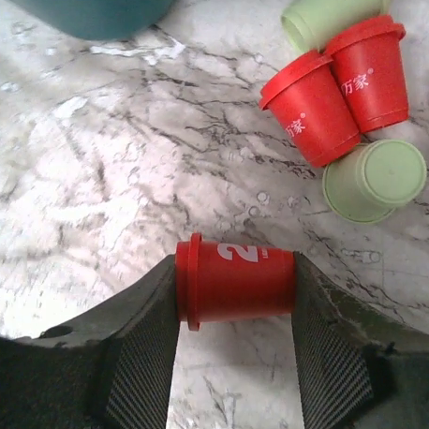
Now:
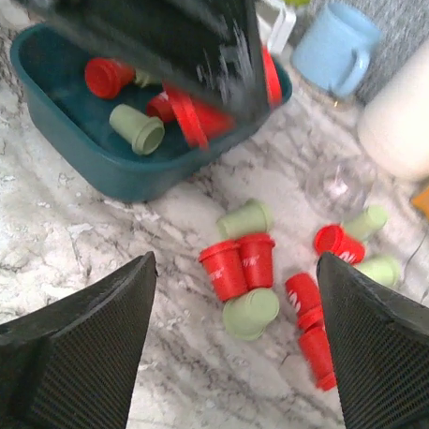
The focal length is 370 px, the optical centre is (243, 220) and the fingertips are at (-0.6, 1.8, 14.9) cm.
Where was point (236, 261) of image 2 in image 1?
[329, 91]
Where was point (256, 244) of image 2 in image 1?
[364, 43]
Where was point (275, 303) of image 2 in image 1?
[417, 162]
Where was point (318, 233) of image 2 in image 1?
out of view
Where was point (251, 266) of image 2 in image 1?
[361, 91]
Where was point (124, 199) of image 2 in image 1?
[119, 37]
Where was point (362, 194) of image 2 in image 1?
out of view
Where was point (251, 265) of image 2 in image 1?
[360, 90]
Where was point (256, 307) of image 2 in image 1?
[381, 174]
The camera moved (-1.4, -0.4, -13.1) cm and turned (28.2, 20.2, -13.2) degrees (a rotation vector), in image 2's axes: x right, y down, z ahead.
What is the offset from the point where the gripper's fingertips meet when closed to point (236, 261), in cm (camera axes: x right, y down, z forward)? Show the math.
In image 1: (329, 91)
Lens distortion: small
With the camera's turn undone = (329, 91) rotated by (-28.2, -20.2, 13.2) degrees = (199, 286)
Shift in x = 199 − 236 = -37 px
Pixels from centre = 199 − 243 = -44 px
Depth = (focal length × move right − pixels from centre × move ahead) / shift = (370 × (-1.4) − (-44) × (-13.1)) / (-37) = (-518 − 576.4) / (-37) = -1094.4 / (-37) = 29.6 cm
Right of the camera = (x − centre x) × depth / focal length = (236 − 243) × 29.6 / 370 = -0.6 cm
Down from the camera = (y − centre y) × depth / focal length = (261 − 220) × 29.6 / 370 = 3.3 cm
From the fingertips = (right, down, depth) − fingertips = (-0.6, 3.3, 29.6) − (-0.6, 1.8, 14.9) = (0.0, 1.5, 14.7) cm
Between the fingers? no
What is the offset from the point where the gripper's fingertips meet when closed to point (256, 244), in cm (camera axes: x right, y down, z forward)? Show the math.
In image 1: (364, 43)
Lens distortion: small
With the camera's turn undone = (364, 43) rotated by (-28.2, -20.2, 13.2) degrees = (236, 254)
Shift in x = 236 − 256 = -20 px
Pixels from centre = 236 − 243 = -7 px
Depth = (focal length × move right − pixels from centre × move ahead) / shift = (370 × (-1.4) − (-7) × (-13.1)) / (-20) = (-518 − 91.7) / (-20) = -609.7 / (-20) = 30.5 cm
Right of the camera = (x − centre x) × depth / focal length = (256 − 243) × 30.5 / 370 = 1.1 cm
Down from the camera = (y − centre y) × depth / focal length = (244 − 220) × 30.5 / 370 = 2.0 cm
From the fingertips = (right, down, depth) − fingertips = (1.1, 2.0, 30.5) − (-0.6, 1.8, 14.9) = (1.7, 0.2, 15.6) cm
Between the fingers? no
